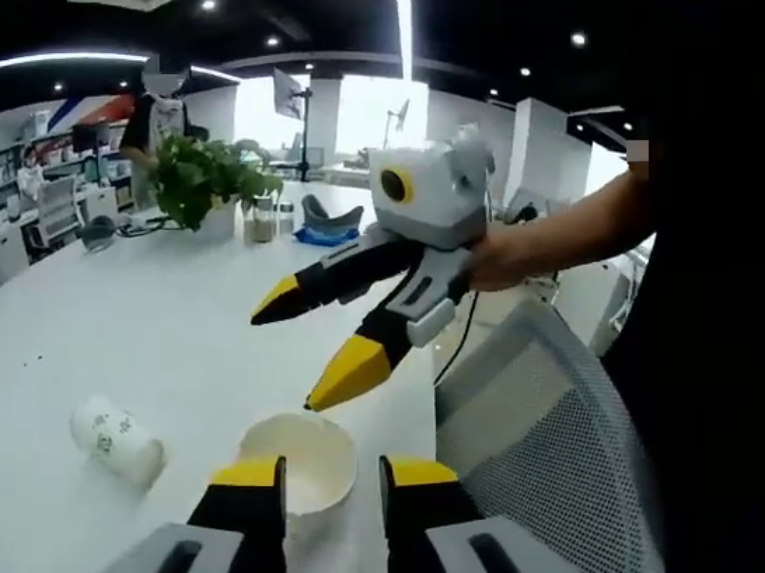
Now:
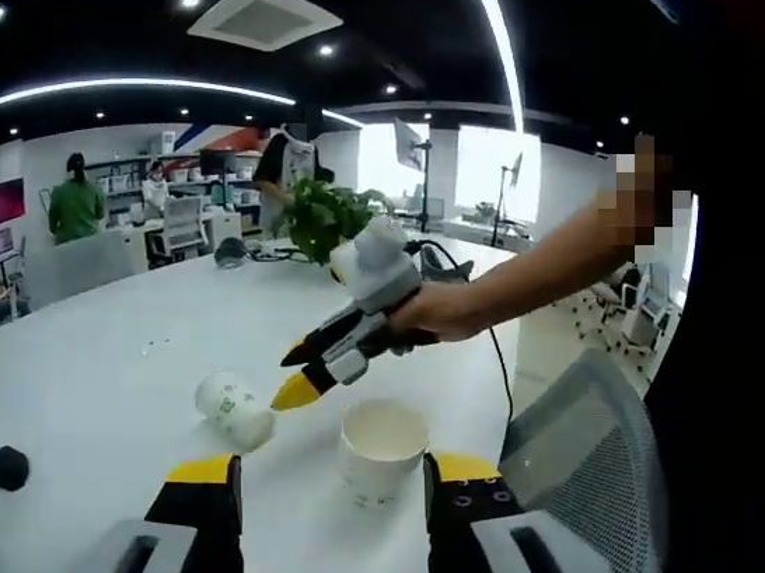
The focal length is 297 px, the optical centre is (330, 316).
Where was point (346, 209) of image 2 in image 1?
[216, 164]
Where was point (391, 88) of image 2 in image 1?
[273, 41]
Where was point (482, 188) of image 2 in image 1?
[365, 134]
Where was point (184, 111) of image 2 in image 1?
[57, 86]
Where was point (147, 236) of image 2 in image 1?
[24, 230]
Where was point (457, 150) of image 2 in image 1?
[339, 98]
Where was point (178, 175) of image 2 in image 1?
[52, 157]
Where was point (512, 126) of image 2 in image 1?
[399, 74]
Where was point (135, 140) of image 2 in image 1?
[9, 128]
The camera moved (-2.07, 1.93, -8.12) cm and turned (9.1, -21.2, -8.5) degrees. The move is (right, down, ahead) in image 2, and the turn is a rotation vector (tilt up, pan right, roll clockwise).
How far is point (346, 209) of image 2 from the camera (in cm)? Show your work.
In image 1: (216, 164)
Lens distortion: too large to triangulate
Estimated depth: about 80.8 cm
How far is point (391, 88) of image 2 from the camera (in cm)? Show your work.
In image 1: (273, 41)
Lens distortion: too large to triangulate
Estimated depth: about 382.5 cm
